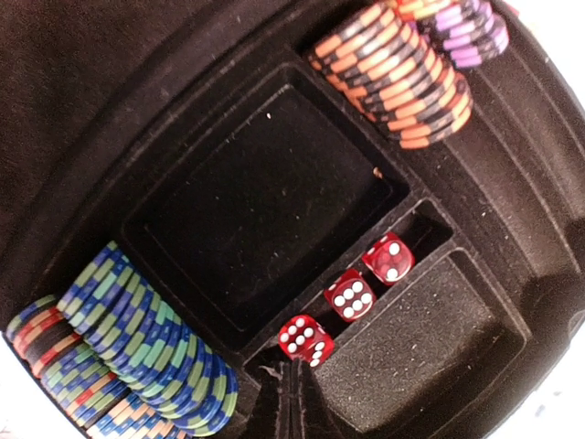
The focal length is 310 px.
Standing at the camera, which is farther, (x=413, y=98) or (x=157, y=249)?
(x=157, y=249)

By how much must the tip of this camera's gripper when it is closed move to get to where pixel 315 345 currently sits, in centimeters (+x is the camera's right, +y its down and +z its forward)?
(1.0, -0.2, 1.9)

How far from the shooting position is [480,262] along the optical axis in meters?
0.110

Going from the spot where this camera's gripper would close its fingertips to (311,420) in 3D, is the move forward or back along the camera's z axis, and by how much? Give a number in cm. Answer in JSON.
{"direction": "back", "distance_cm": 3.3}

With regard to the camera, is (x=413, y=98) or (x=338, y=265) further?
(x=338, y=265)

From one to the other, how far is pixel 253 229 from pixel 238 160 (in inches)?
1.16

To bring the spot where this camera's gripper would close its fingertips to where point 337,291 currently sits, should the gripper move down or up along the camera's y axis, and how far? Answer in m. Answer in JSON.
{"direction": "up", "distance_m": 0.023}

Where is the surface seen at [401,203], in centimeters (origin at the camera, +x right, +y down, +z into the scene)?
(4.2, -0.4, 11.2)

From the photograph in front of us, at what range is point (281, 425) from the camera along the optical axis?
60mm

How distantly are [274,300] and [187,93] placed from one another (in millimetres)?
88

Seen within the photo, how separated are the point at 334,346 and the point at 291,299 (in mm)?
26

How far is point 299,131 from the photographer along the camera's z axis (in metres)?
0.128

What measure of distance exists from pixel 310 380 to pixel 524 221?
0.123 m

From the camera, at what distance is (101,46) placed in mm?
80

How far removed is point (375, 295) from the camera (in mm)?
116

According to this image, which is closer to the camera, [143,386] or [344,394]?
[143,386]

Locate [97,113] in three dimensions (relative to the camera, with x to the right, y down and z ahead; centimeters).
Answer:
(-6.9, -3.6, 9.3)

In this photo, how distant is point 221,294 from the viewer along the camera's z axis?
0.130m

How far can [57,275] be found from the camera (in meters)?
0.103

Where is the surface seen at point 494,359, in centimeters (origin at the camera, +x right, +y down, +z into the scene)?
(10.2, 7.2, 12.1)

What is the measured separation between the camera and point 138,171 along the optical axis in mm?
102

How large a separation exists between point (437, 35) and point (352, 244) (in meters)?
0.091

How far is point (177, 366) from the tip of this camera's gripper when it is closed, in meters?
0.041

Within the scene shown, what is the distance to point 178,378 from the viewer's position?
0.320ft

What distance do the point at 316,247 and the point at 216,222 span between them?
0.043m
